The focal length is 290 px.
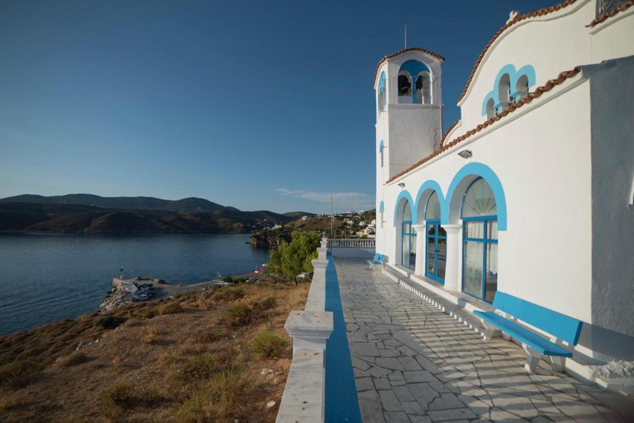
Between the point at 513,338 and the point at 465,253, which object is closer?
the point at 513,338

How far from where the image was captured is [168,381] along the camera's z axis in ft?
16.8

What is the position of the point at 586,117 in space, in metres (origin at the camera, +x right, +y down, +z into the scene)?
(3.02, -1.05, 3.23)

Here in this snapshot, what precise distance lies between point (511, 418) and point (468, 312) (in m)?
2.98

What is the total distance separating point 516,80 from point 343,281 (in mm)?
6975

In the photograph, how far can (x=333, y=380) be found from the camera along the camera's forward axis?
3398 millimetres

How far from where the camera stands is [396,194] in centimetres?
1081

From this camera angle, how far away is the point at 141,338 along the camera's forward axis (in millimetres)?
8375

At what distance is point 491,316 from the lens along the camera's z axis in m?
4.58

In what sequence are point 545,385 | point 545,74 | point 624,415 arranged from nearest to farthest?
point 624,415
point 545,385
point 545,74

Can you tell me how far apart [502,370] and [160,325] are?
9.58 meters

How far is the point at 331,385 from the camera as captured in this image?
10.9ft

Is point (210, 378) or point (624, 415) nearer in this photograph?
point (624, 415)

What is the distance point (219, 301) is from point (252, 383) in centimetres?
912

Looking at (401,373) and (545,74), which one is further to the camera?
(545,74)

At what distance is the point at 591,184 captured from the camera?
317 cm

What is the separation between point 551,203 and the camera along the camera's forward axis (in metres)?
3.72

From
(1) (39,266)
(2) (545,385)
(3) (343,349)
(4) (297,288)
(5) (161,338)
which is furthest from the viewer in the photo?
(1) (39,266)

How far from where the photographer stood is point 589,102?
320 centimetres

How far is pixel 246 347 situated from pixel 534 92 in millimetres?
6616

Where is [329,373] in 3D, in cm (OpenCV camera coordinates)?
(16, 199, 355)

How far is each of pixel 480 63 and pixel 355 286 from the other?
719cm

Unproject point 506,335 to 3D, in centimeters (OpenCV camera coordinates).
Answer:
(307, 201, 468)
